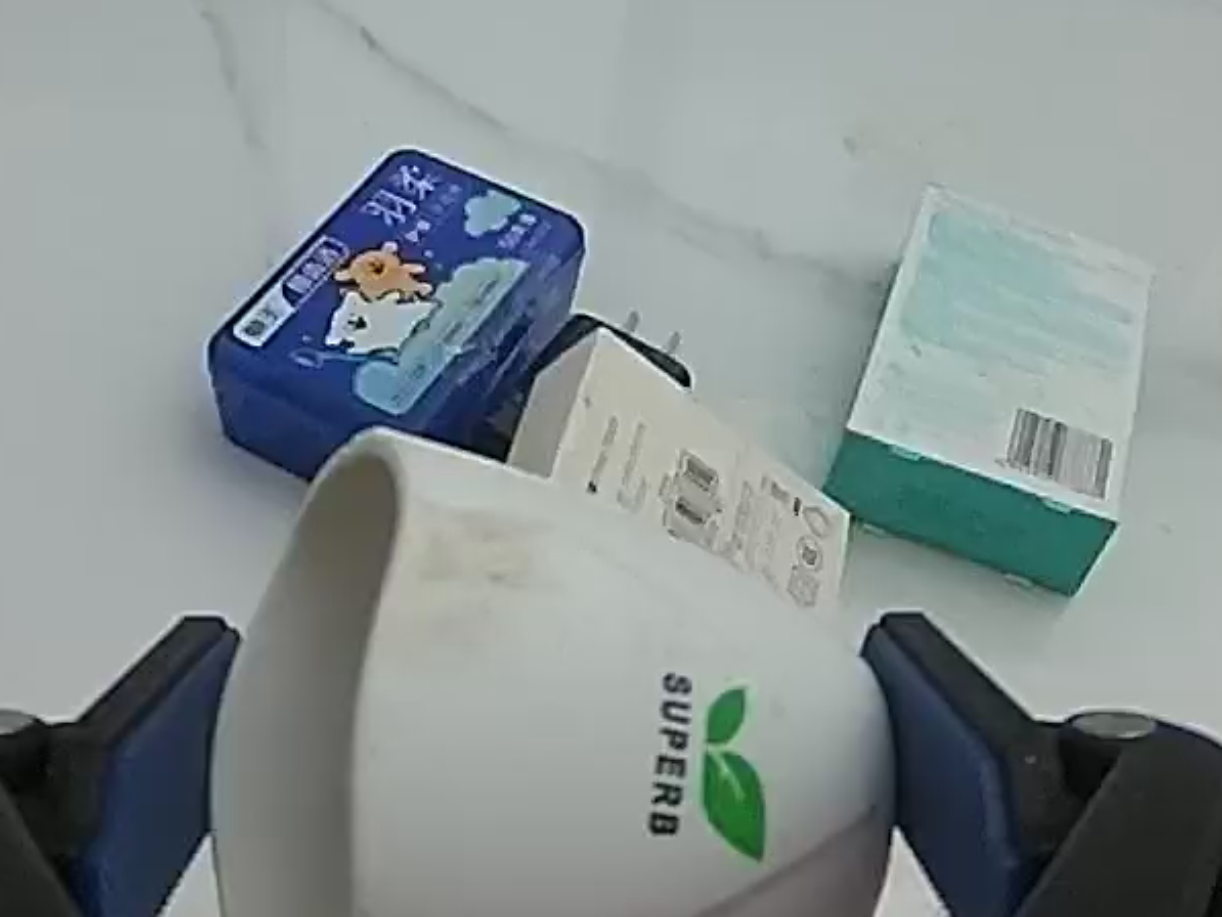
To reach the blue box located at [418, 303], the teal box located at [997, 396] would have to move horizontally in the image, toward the left.
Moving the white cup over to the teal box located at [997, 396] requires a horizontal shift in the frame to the right.
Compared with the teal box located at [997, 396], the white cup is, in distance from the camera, closer.
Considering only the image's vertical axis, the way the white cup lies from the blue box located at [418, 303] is down.
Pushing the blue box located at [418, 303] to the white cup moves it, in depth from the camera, closer
